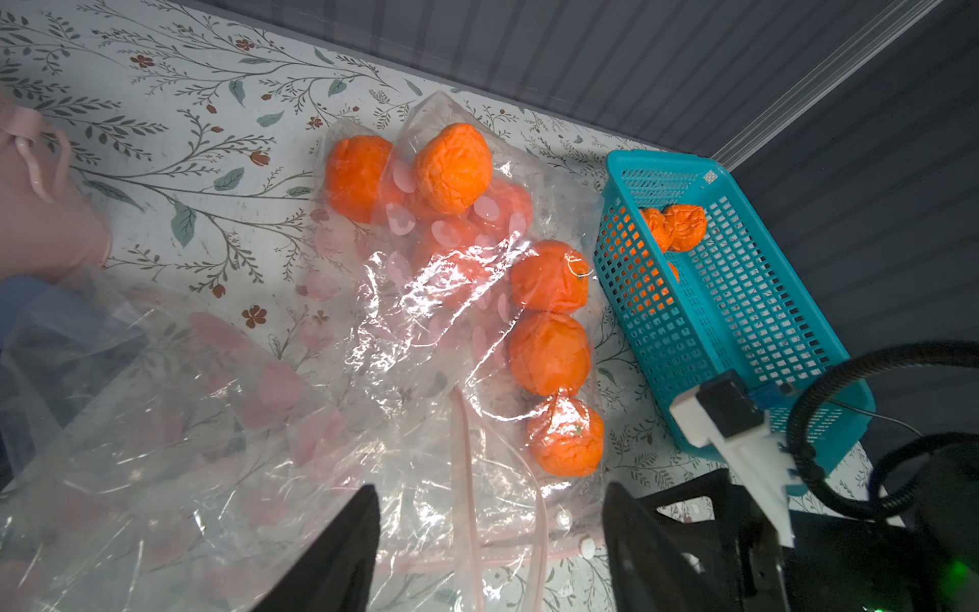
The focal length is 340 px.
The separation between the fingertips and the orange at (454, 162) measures 22.0 cm.
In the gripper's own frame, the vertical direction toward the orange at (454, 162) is up.
